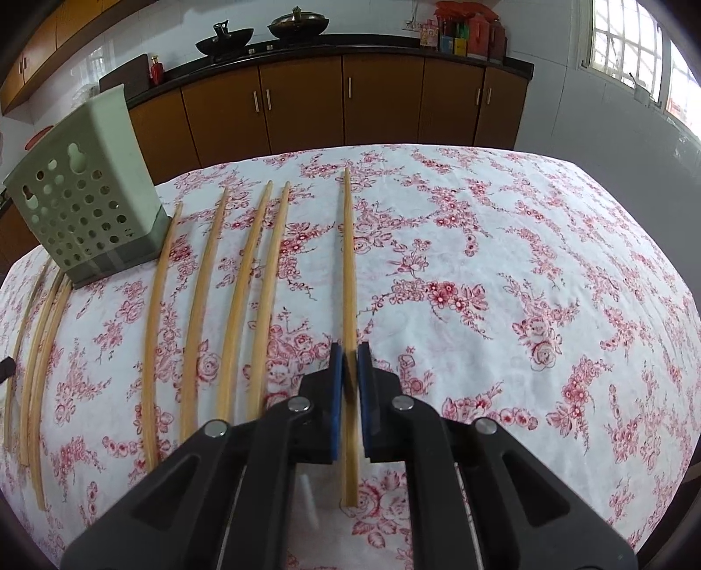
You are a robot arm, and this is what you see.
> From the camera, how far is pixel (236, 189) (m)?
~0.240 m
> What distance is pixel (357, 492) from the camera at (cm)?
~8.9 cm
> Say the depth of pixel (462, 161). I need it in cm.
~28.9 cm
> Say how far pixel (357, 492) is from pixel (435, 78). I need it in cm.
~154.1 cm
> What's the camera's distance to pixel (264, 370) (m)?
~0.126 m
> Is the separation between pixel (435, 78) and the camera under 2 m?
yes
